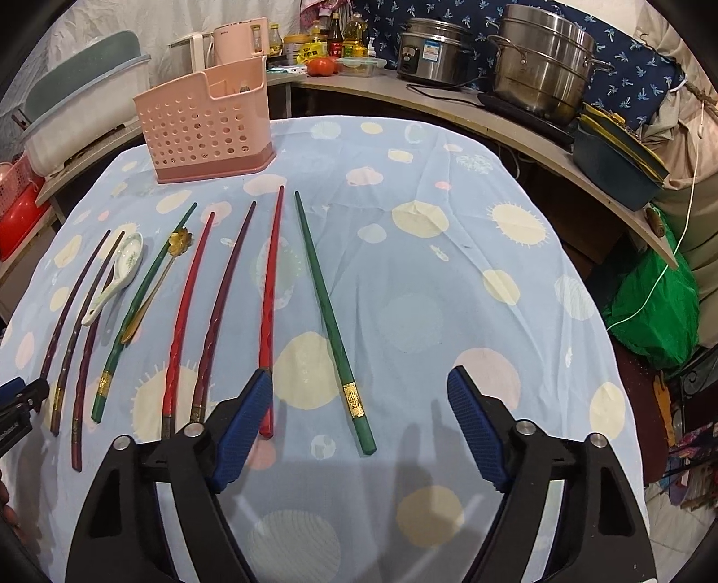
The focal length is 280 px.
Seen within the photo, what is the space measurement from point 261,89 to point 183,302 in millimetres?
253

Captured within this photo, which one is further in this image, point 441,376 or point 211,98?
point 211,98

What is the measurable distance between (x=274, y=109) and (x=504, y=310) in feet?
2.98

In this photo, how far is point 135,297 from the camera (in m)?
0.18

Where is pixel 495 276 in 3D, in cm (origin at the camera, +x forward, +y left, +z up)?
(20.1, -10.6, 2.0)

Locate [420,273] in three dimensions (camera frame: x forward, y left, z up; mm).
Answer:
(201, -44, 21)

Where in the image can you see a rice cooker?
(433,52)

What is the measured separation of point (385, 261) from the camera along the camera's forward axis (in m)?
0.21

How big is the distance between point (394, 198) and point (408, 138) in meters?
0.18

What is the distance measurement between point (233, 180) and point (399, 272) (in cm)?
23.6

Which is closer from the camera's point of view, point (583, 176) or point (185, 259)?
point (185, 259)

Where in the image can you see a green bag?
(655, 310)

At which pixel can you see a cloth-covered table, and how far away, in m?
(449,278), 0.198 m

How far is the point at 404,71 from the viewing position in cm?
69.4

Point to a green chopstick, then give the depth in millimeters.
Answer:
(332, 319), 176 millimeters

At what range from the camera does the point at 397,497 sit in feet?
0.38

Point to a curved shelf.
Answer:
[527, 134]

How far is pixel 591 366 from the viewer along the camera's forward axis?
0.15 meters

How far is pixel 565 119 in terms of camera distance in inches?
18.27

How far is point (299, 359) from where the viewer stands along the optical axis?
0.16 metres

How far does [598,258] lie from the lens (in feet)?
1.69
